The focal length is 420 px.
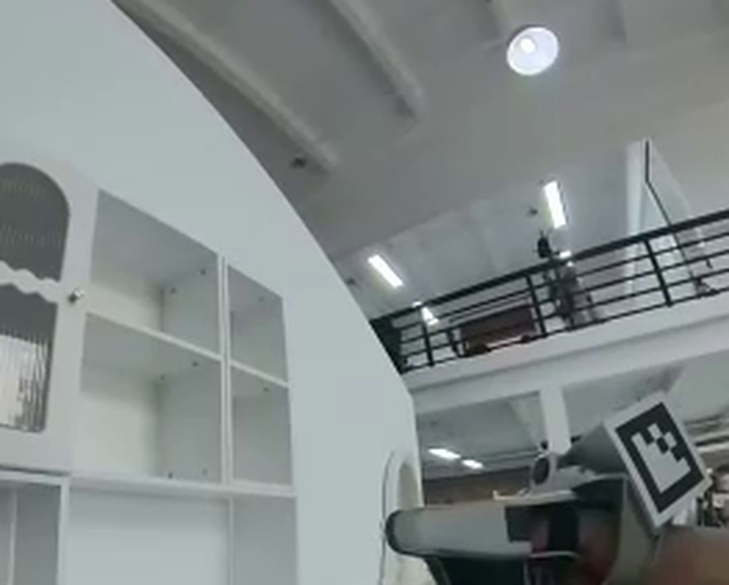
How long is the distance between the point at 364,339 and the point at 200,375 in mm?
1723

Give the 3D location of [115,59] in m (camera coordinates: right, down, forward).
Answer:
(-0.884, -1.030, 1.512)

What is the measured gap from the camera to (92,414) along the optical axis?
81.6 cm

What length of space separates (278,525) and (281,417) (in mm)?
317

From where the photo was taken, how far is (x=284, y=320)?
1.330 metres

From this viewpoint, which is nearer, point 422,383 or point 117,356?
point 117,356

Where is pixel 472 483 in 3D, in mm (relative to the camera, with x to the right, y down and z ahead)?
(1975, 2998, 6986)

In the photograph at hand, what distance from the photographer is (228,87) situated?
5.385 m

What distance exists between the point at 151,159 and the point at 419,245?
5.135 m

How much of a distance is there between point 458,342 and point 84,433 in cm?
486.0

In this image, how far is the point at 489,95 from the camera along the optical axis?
5.990 meters

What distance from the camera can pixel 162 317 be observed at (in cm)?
114.8

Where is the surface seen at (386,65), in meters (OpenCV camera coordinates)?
(0.443, -2.862, 5.663)

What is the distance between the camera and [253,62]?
5221 mm

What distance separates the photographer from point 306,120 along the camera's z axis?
605.6 cm

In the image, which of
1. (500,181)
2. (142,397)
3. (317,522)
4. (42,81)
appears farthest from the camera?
(500,181)

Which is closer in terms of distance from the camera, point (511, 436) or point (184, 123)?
point (184, 123)

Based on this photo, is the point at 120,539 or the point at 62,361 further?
the point at 120,539

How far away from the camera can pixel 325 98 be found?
5858 millimetres

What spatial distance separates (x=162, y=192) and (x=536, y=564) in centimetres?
152.1

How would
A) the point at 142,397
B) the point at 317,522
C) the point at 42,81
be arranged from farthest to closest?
the point at 317,522, the point at 42,81, the point at 142,397

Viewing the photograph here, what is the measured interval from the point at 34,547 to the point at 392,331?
17.484ft

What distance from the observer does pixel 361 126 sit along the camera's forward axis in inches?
248.04
